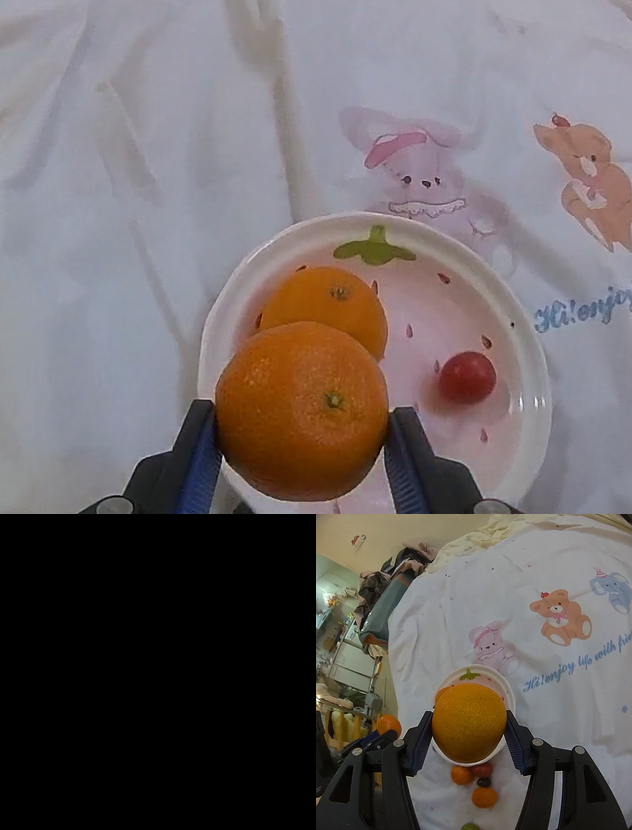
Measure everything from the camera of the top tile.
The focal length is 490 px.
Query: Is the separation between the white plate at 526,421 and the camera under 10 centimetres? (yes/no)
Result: no
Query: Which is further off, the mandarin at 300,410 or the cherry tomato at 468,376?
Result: cherry tomato
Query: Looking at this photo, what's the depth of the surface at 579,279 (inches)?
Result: 12.4
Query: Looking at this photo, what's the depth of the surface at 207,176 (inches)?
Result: 11.6
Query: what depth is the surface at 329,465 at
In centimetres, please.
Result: 10.1
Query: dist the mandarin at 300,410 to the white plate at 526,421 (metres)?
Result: 0.205
